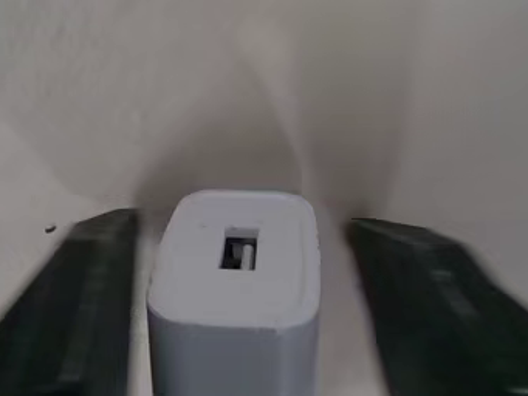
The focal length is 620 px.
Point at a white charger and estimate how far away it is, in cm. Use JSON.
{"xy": [236, 282], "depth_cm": 8.3}
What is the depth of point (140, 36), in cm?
9.6
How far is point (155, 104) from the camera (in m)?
0.100
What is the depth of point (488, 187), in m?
0.099
